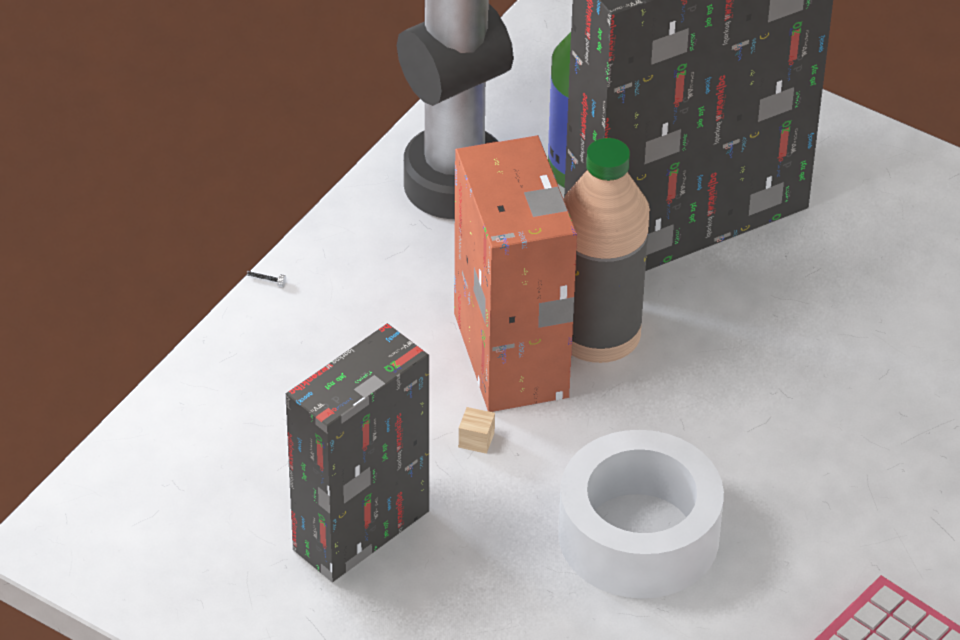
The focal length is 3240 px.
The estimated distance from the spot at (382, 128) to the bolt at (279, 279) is 1.4 meters.
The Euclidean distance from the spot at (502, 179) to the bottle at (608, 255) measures 0.1 meters.
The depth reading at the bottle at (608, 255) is 2.3 meters.
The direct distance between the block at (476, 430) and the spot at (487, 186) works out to 0.2 meters.
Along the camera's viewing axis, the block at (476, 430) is 2.3 meters out.
